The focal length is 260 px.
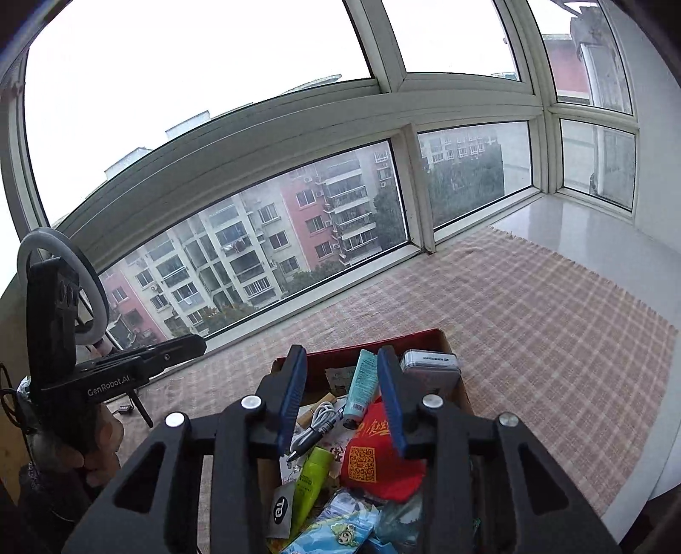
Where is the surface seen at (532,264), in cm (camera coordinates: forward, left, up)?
(50.5, -45.7, 4.7)

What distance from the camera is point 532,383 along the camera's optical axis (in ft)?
0.975

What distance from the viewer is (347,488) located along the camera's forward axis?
0.712 feet

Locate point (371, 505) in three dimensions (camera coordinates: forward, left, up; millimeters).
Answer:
(193, -30, -223)

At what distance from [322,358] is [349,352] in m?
0.041

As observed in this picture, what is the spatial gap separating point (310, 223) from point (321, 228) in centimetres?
2.9

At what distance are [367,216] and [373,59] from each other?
392 mm

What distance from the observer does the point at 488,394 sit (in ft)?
1.040

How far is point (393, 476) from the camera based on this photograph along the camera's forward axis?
18.3cm

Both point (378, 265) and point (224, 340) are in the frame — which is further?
point (378, 265)

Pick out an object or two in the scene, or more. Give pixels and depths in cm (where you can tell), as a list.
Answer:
- small silver metal tin (430, 365): 26.4 cm
- red-walled cardboard box (430, 337): 34.1 cm
- light blue cartoon packet (336, 529)
- coiled white charging cable (320, 416)
- pink-and-cream checked cloth (532, 307): 41.1 cm
- soft red fabric pouch (379, 460): 19.4 cm

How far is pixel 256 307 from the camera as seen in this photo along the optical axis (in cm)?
61.6

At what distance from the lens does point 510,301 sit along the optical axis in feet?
1.457

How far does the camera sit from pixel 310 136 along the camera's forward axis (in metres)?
0.426

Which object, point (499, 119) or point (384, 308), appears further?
point (499, 119)

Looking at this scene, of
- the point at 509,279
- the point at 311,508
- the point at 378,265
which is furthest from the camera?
the point at 378,265

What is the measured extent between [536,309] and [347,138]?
19.63 inches

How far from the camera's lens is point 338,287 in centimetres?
62.9
